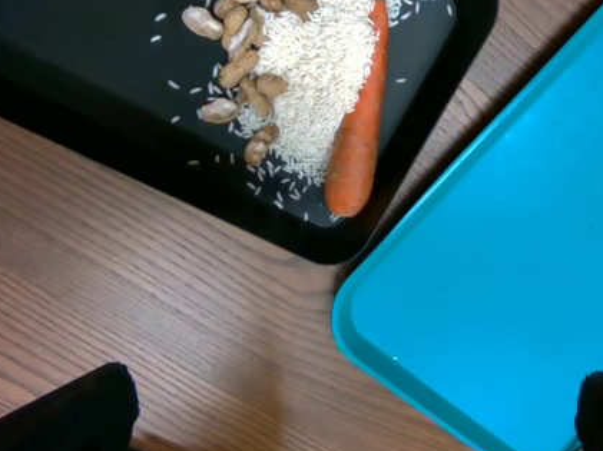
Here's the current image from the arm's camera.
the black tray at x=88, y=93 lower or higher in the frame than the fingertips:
higher
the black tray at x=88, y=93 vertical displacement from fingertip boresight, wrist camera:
up 2cm
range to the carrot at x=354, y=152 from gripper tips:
19cm
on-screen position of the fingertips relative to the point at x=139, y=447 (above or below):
above
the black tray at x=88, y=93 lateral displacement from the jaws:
left 16cm
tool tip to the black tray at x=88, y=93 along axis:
21cm
